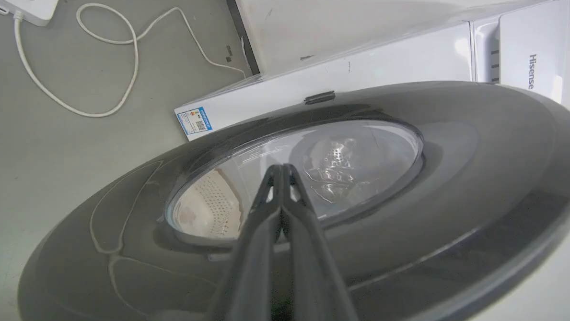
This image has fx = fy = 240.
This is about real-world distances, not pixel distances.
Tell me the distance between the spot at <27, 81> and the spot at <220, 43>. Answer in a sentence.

The vector from the spot at <27, 81> to the spot at <220, 43> has a length of 626 millimeters.

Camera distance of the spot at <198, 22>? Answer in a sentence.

The z-distance from the camera to the spot at <198, 22> is 826 millimeters.

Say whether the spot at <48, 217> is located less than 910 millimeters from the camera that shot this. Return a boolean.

True

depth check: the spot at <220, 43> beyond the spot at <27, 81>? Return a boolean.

True

